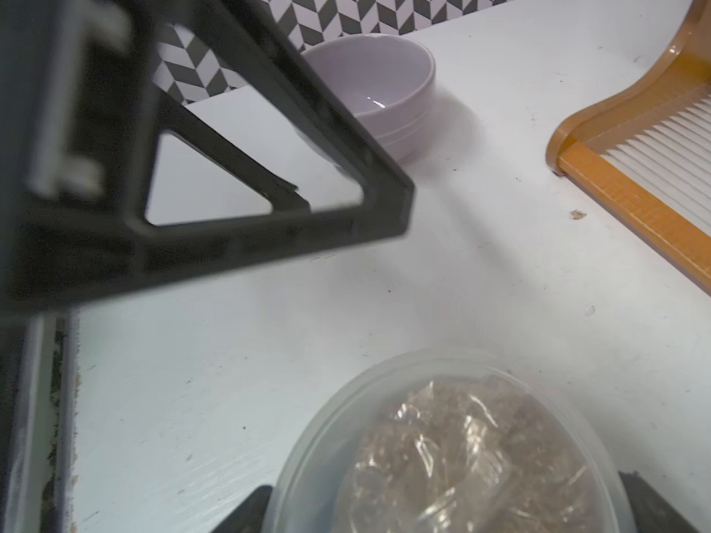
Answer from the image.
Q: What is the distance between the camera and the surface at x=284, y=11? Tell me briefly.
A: I'd estimate 45.5 cm.
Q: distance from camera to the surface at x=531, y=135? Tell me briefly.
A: About 30.7 cm from the camera.
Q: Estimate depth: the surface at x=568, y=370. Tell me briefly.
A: Maybe 19.0 cm.
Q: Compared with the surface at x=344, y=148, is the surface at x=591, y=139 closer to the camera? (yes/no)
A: No.
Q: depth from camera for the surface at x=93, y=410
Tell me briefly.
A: It's about 23.8 cm away.
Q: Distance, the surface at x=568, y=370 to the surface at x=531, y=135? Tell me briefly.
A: About 19.8 cm, straight-line.
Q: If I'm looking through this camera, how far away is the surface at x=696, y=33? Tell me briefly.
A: About 25.1 cm from the camera.
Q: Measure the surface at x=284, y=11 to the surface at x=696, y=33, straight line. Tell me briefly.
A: Just about 40.2 cm.
